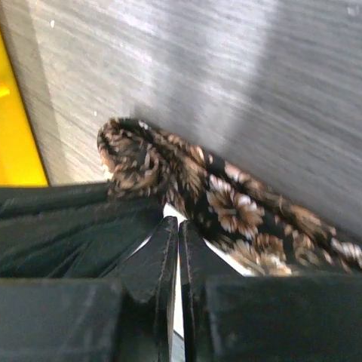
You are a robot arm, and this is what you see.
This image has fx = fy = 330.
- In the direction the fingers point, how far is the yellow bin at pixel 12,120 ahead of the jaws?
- approximately 9.1 cm
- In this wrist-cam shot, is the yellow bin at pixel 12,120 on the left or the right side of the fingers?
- left
